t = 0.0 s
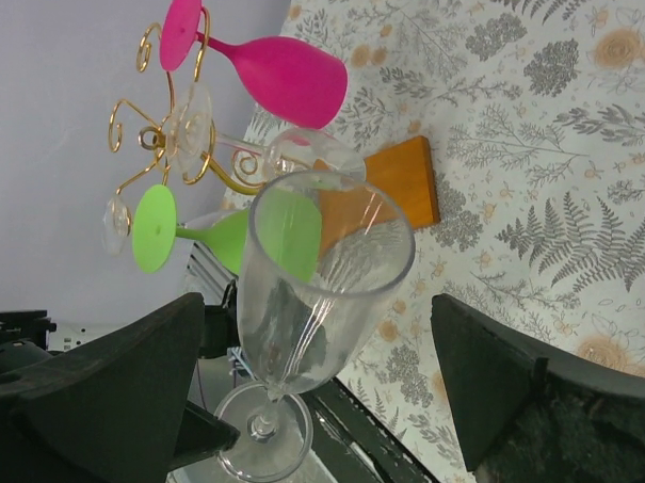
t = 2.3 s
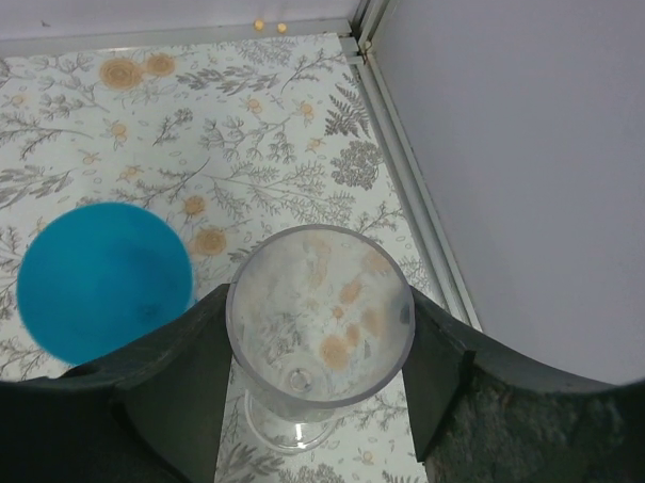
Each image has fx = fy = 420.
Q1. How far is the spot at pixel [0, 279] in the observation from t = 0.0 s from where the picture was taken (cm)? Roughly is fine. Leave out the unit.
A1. 77

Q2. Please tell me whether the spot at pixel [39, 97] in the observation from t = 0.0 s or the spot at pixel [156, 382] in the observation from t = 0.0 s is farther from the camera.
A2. spot at pixel [39, 97] in the observation from t = 0.0 s

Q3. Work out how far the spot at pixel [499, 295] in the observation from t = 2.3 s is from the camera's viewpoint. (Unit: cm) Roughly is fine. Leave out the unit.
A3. 43

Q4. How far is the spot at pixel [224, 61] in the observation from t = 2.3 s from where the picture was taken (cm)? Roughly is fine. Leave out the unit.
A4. 46

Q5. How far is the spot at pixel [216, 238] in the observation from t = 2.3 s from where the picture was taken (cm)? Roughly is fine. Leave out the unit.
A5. 40

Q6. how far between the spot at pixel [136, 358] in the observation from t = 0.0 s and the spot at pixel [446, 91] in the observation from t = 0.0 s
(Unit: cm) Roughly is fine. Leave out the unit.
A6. 56

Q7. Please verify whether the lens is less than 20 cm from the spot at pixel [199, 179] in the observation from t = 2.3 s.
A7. No.

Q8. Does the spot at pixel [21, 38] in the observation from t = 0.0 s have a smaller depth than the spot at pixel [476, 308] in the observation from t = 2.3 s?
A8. No.

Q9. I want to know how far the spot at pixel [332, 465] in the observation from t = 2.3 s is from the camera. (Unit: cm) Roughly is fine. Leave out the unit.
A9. 36

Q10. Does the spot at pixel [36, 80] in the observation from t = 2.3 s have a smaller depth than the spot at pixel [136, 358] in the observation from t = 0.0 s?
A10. No.

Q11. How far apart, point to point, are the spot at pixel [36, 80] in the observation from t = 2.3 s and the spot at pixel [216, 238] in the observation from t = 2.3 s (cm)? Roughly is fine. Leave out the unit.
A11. 24

